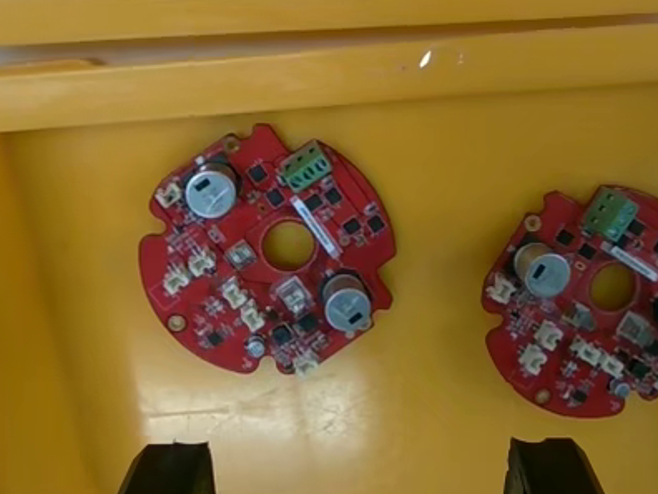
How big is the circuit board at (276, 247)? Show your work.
Physical span ≈ 9.2 cm
Edges: (164, 322), (370, 185)
Span in the image = √((370 - 164)² + (322 - 185)²) = 247 px
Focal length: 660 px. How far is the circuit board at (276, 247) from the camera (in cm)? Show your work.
Depth = focal length × physical span / span in the image = 660 × 9.2 / 247 = 24.6 cm
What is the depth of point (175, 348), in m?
0.258
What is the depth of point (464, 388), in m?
0.266
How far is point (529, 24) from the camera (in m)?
0.163
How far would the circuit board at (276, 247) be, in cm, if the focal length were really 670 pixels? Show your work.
Depth = focal length × physical span / span in the image = 670 × 9.2 / 247 = 25.0 cm
